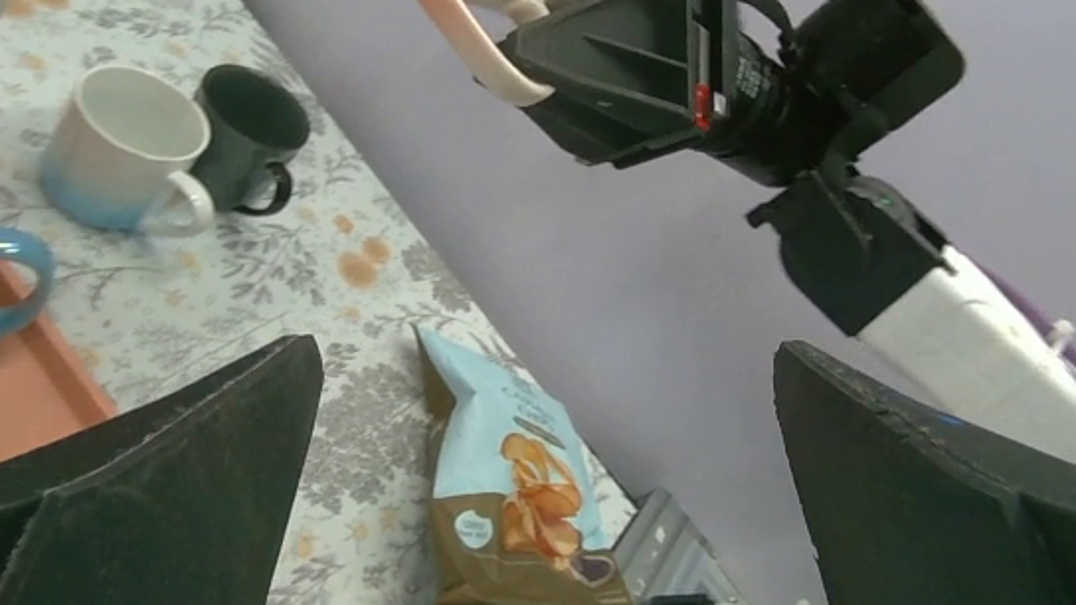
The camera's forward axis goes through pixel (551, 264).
quick one: x, y, z of the dark mug from the camera in cm? axes x forward, y left, z up. (64.1, 24.4, 12.2)
Identify the white cup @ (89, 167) and give its position relative to the camera as x, y, z in cm, using the axes x forward, y left, z up. (51.4, 30.9, 6.5)
